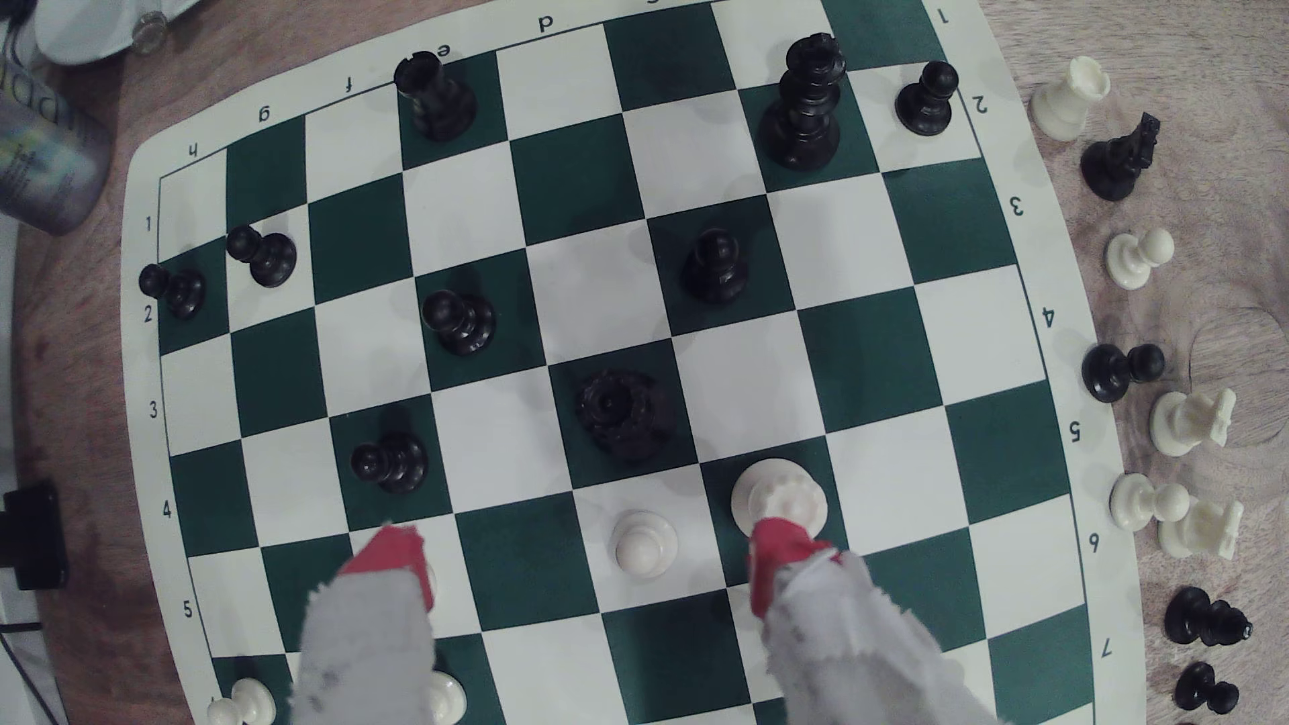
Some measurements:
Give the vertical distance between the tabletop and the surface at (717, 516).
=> ~0.0 centimetres
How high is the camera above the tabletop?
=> ~24.0 centimetres
